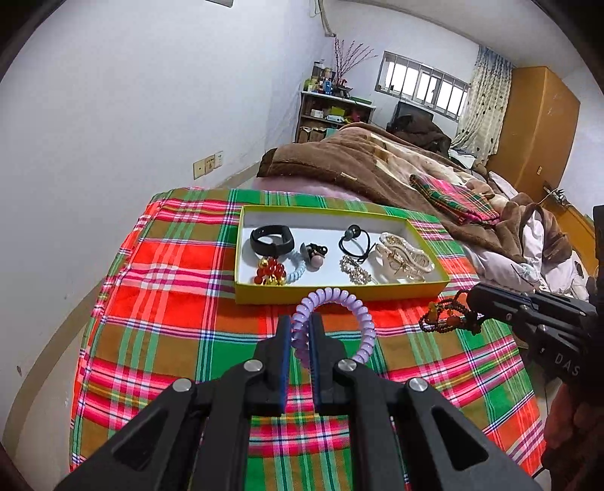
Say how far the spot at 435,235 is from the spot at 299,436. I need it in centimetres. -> About 43.2 centimetres apart.
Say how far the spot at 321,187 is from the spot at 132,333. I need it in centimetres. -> About 45.9 centimetres apart.
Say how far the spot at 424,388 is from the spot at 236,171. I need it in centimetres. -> About 156.7 centimetres apart.
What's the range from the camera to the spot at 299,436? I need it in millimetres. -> It's 148 millimetres away.
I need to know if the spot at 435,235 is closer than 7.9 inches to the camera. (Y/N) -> N
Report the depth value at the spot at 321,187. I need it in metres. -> Somewhere near 0.508 metres.
